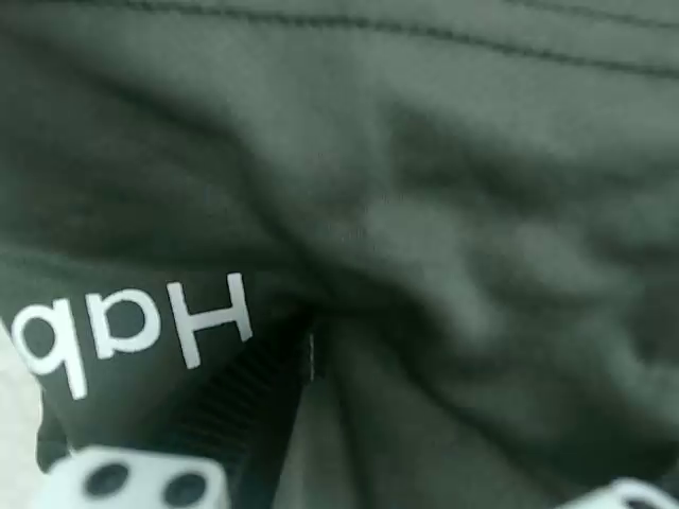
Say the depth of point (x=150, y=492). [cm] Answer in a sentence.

In camera coordinates, point (x=150, y=492) has a depth of 6.9 centimetres.

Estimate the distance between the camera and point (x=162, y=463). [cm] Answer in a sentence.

Point (x=162, y=463) has a depth from the camera of 7.4 centimetres.

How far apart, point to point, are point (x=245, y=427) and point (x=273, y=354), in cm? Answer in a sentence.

The real-world distance between point (x=245, y=427) and point (x=273, y=354) is approximately 2.3 centimetres.

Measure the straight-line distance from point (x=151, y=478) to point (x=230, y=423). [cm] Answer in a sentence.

The Euclidean distance from point (x=151, y=478) to point (x=230, y=423) measures 2.1 centimetres.

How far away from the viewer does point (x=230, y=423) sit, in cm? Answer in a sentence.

From the look of it, point (x=230, y=423) is 9.0 centimetres from the camera.

